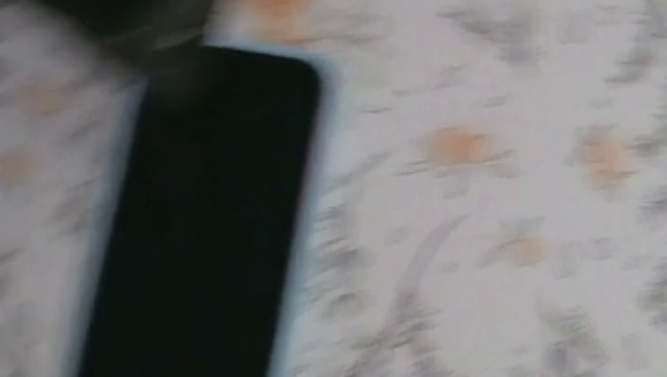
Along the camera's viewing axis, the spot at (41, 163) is 11.6in out.
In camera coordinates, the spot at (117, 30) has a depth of 6.7in.
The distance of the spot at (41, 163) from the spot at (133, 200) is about 1.6in.
